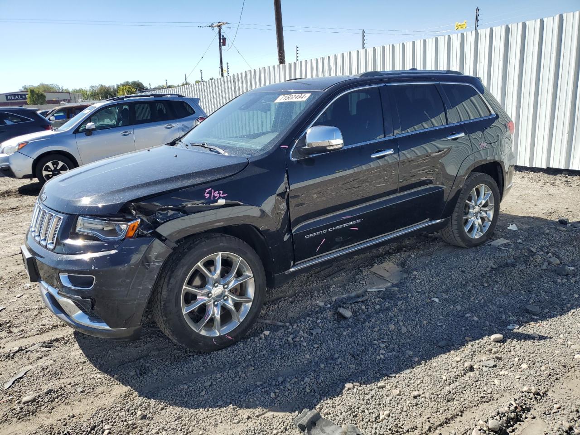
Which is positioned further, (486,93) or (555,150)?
(555,150)

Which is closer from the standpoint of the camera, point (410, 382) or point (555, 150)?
point (410, 382)

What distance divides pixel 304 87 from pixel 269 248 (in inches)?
63.9

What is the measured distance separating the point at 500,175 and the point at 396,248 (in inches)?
58.8

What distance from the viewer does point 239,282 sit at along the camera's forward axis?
3191mm

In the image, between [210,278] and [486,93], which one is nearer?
[210,278]

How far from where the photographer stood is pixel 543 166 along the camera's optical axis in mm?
8258

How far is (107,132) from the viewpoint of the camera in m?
9.14

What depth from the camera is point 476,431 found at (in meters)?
2.38

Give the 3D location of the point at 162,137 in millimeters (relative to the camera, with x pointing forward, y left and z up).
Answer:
(9469, 2785, 1756)

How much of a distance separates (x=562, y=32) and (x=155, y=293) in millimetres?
8191

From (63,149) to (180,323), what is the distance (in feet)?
24.2

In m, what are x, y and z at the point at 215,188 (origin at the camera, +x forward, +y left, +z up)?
(3.05, 0.53, 0.20)

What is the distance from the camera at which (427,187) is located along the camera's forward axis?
4293 millimetres

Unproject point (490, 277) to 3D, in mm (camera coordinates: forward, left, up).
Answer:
(4258, -1973, -589)

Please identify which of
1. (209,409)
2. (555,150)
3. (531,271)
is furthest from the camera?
(555,150)

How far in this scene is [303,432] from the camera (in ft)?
7.93

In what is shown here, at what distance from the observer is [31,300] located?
13.4ft

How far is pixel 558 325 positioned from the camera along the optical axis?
11.1 feet

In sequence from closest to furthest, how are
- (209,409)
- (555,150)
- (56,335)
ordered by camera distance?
(209,409), (56,335), (555,150)

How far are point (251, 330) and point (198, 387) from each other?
726mm

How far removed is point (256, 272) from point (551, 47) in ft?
24.6

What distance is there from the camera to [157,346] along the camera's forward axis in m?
3.33
